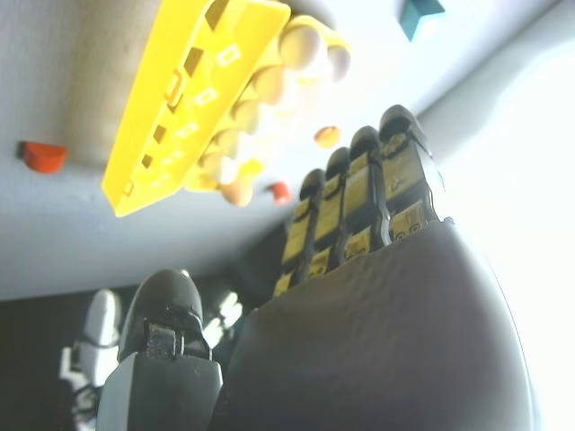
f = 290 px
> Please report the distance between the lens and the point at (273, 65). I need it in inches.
The point at (273, 65) sits about 9.6in away.
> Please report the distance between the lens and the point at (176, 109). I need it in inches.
The point at (176, 109) sits about 8.8in away.
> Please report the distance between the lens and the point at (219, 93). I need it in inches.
The point at (219, 93) sits about 9.1in away.
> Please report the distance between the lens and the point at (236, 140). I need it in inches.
The point at (236, 140) sits about 11.6in away.
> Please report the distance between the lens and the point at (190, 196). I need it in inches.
The point at (190, 196) sits about 18.2in away.
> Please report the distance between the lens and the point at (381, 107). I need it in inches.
The point at (381, 107) sits about 19.0in away.
